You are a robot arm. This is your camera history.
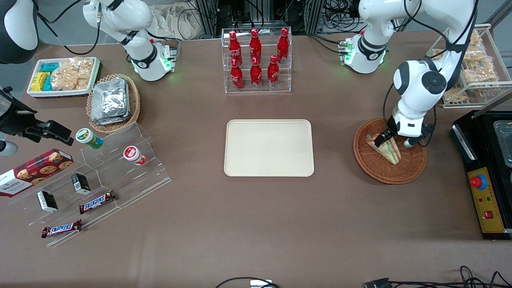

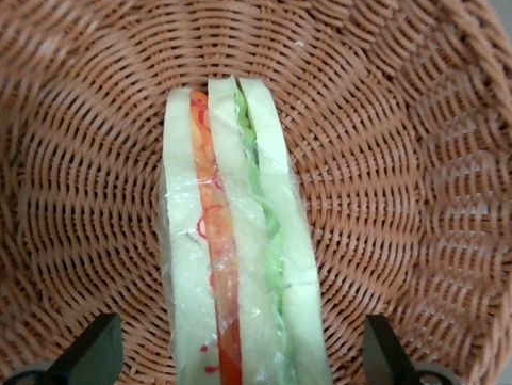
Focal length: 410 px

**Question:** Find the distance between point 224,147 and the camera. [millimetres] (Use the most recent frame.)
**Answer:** 166 mm

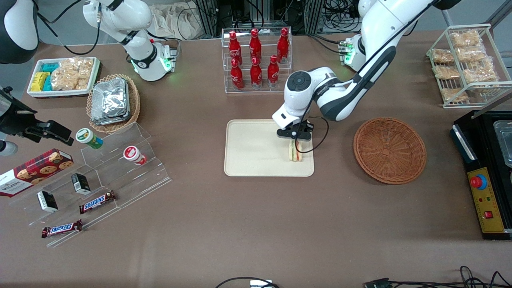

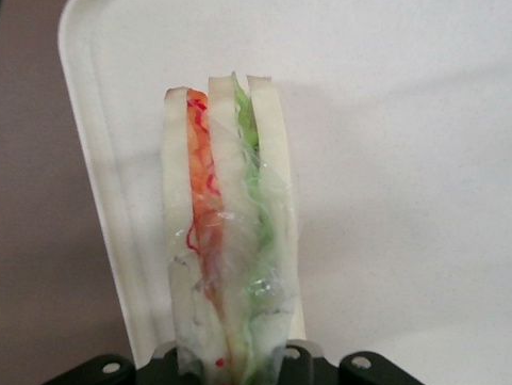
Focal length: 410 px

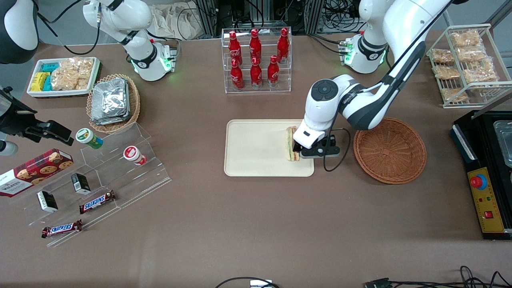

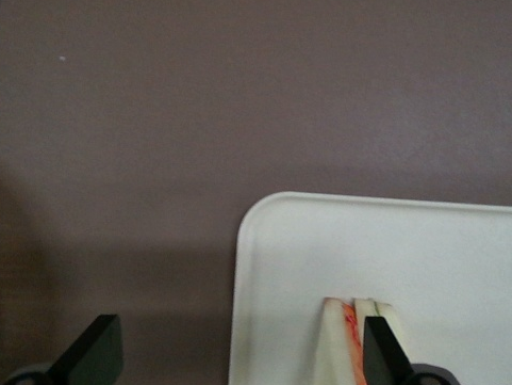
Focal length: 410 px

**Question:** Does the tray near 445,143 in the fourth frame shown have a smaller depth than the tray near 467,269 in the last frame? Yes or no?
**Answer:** yes

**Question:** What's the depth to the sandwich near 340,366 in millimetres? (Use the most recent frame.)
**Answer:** 226 mm

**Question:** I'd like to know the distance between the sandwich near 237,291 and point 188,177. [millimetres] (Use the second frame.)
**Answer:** 50 mm

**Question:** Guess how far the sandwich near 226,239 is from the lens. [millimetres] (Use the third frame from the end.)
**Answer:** 115 mm

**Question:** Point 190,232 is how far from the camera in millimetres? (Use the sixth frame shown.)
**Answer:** 292 mm

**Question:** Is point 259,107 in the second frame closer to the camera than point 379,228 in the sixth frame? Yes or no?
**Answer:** yes

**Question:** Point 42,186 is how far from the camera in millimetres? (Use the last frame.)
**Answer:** 302 mm

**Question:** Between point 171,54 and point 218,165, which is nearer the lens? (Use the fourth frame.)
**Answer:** point 218,165

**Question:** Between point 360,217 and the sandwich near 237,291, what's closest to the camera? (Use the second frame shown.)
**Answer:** the sandwich near 237,291

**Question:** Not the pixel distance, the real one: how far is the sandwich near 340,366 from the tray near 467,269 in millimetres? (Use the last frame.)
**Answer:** 114 mm

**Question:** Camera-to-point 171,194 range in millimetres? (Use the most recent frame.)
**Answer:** 293 mm

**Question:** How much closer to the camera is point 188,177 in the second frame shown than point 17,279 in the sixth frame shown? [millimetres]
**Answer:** 146 mm

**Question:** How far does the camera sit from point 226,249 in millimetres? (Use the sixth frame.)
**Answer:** 289 mm

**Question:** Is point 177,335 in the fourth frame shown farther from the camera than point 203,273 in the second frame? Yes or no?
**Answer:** no

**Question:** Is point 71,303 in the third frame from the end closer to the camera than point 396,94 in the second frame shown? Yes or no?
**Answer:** no

